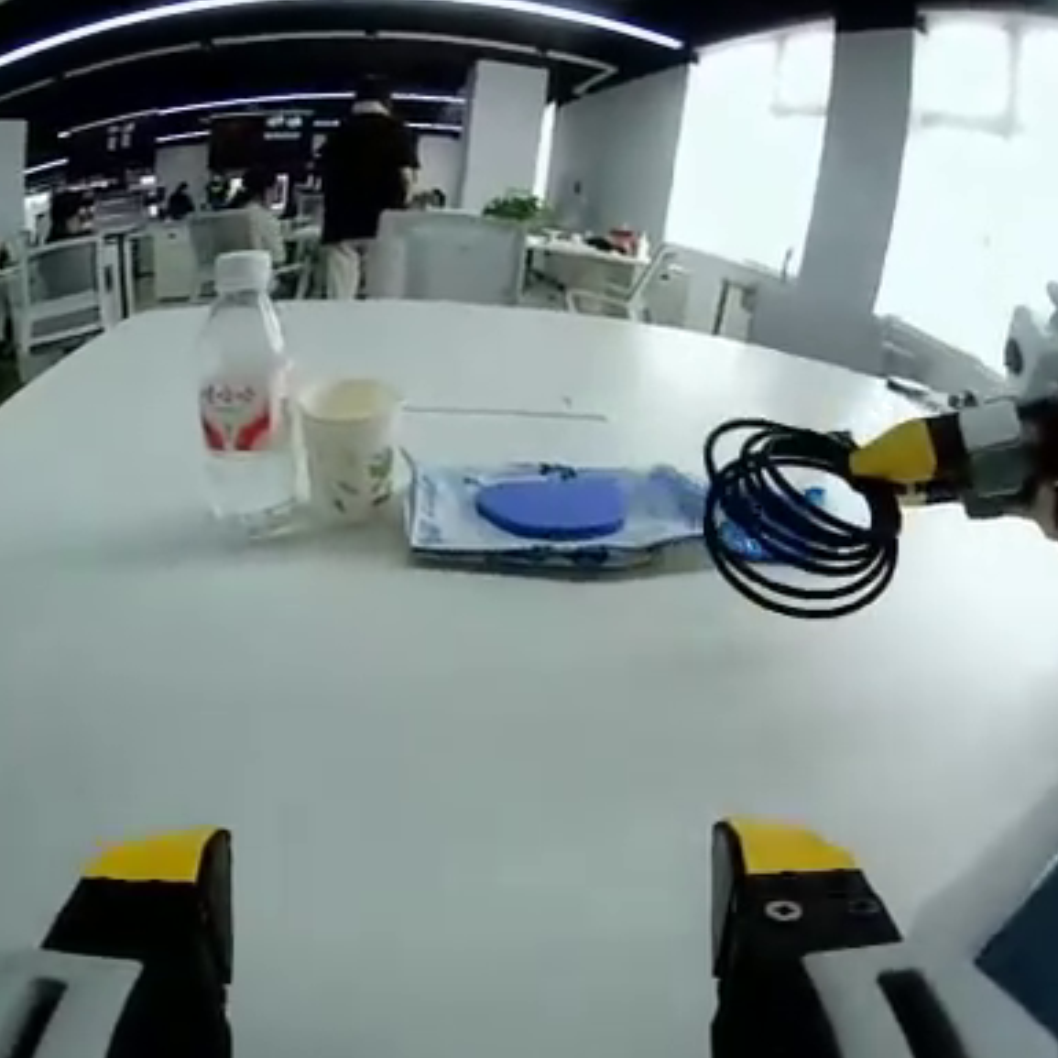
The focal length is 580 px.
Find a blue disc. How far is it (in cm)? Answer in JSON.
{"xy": [578, 507], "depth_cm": 38.9}
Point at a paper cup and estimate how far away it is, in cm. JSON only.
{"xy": [333, 474], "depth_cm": 34.4}
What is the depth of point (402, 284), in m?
1.597
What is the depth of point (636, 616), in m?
0.328
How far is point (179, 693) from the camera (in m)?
0.248
